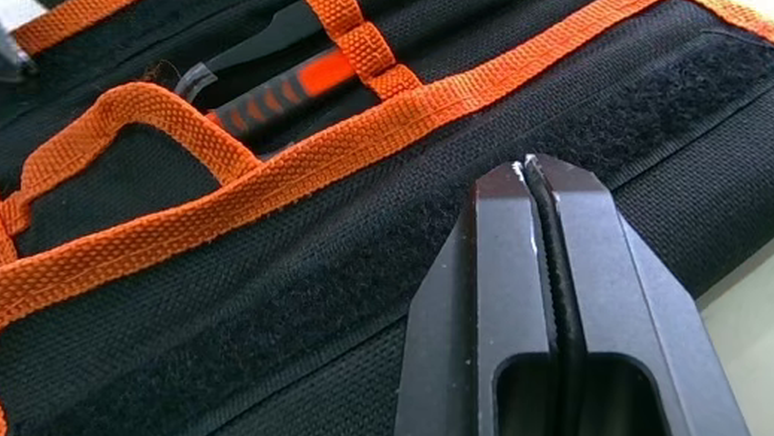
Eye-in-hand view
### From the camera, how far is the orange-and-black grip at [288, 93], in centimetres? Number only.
13.5

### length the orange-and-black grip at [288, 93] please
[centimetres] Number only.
3.2

